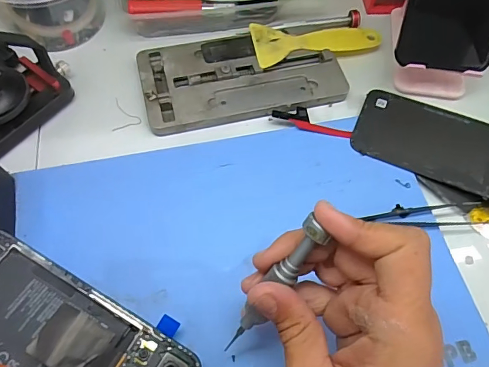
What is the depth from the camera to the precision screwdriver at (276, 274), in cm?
24.2
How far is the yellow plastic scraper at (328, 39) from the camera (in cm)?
39.7
